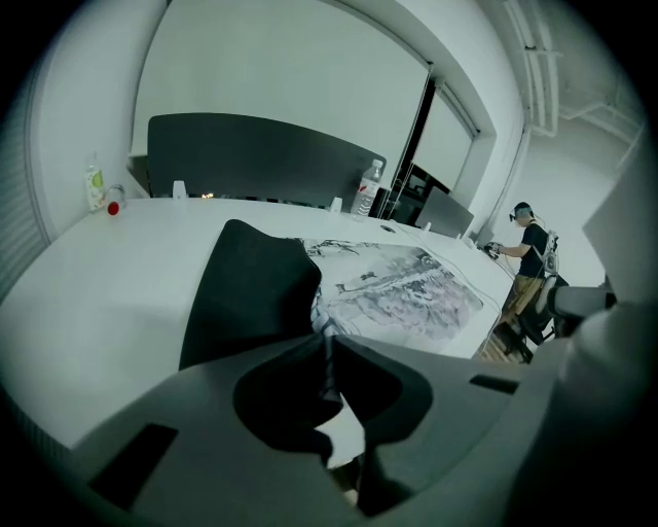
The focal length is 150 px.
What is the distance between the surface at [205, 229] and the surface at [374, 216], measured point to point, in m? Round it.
0.93
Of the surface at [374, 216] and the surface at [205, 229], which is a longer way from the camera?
surface at [374, 216]
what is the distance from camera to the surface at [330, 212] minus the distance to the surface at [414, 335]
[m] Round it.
0.37
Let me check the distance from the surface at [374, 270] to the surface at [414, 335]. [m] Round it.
0.15
